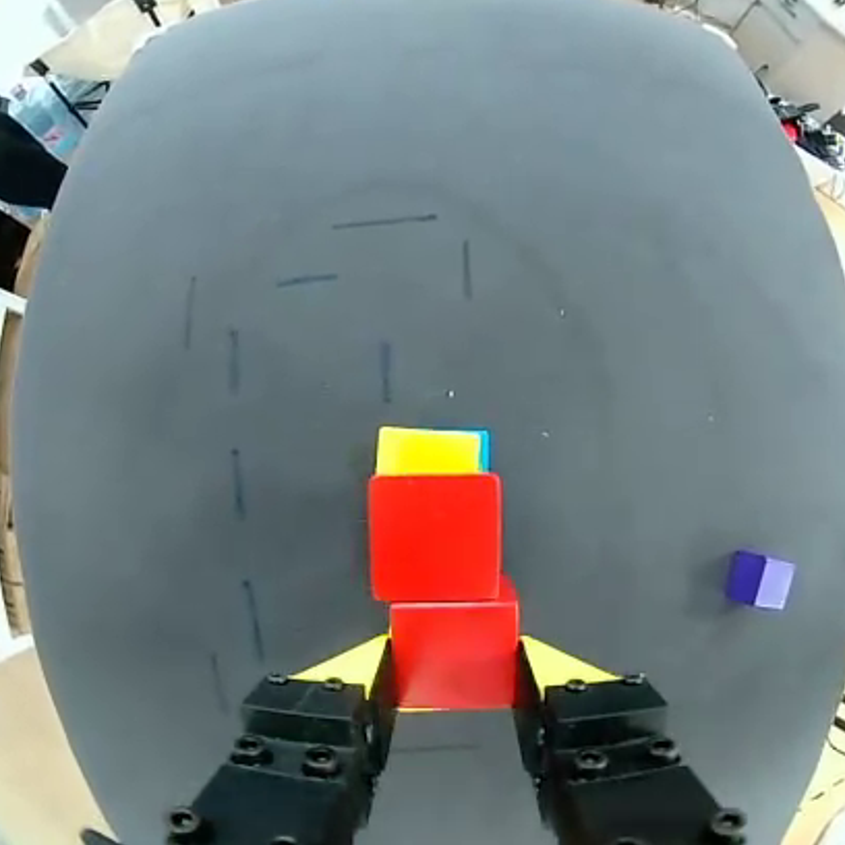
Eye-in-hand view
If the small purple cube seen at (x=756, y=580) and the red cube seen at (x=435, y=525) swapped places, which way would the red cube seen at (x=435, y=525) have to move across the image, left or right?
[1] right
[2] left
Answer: 1
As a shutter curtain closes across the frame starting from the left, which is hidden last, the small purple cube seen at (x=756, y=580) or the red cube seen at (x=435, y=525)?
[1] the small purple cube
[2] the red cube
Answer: 1
